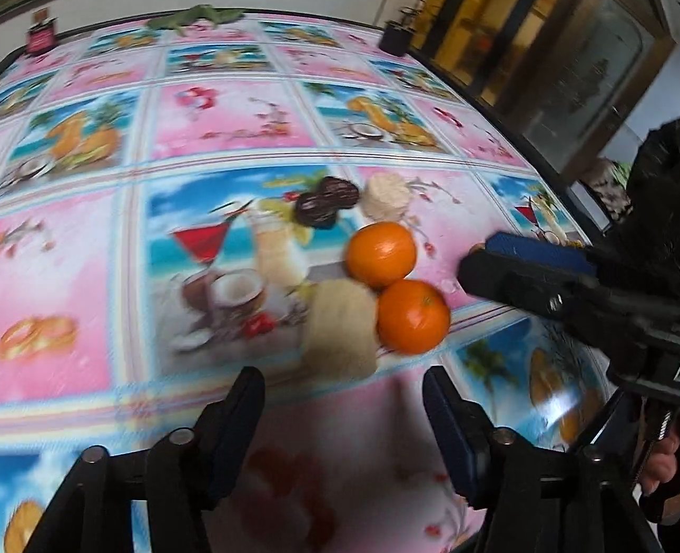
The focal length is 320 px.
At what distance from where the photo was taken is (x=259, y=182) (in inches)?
7.81

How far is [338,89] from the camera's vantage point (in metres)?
0.319

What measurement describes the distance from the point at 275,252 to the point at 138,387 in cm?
9.8

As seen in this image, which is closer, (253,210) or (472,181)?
(253,210)

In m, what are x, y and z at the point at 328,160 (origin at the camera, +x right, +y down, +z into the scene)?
(-0.008, -0.087, 0.232)

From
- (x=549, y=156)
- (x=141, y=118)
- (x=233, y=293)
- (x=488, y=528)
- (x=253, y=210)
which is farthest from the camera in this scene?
(x=549, y=156)

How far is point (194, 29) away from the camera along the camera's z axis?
372 mm

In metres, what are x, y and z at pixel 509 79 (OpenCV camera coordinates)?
(0.888, -1.050, 1.312)

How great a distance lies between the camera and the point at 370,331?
0.131m

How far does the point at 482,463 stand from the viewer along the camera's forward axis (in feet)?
0.210

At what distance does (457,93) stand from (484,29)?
3.627 ft

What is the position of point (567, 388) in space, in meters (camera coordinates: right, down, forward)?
(0.155, 0.075, 0.172)

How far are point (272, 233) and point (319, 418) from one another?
0.102m

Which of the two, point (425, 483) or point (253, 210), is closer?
point (425, 483)

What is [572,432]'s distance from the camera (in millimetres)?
153

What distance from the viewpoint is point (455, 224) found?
0.234 metres

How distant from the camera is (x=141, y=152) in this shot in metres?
0.187

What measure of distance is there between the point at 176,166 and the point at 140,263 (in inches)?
3.15

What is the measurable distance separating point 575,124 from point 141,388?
280.0 centimetres

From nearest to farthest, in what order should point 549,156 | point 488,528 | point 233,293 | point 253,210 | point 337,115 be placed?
1. point 488,528
2. point 233,293
3. point 253,210
4. point 337,115
5. point 549,156

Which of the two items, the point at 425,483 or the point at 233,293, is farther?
the point at 233,293

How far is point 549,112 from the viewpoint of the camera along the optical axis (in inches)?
75.92

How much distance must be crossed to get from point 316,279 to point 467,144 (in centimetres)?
27.4
